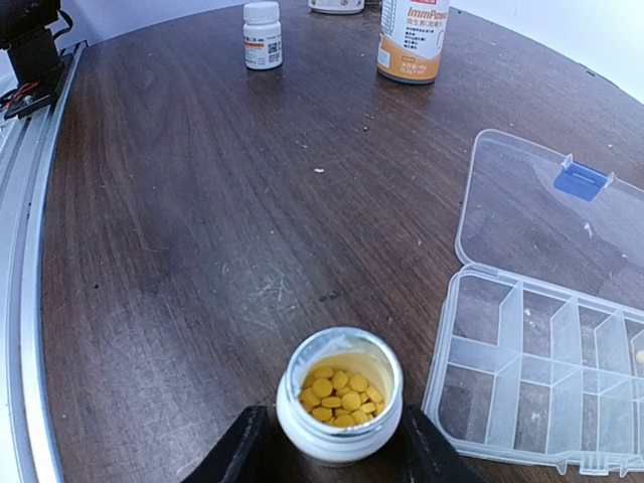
depth offset the surface at (153, 147) relative to the surface at (250, 192) (inches)	1.1
nearest pick (the surface at (612, 153), the surface at (261, 335))	surface at (261, 335)
depth of the surface at (539, 160) (inches)	7.7
estimated depth of the surface at (431, 285) (inches)	5.2
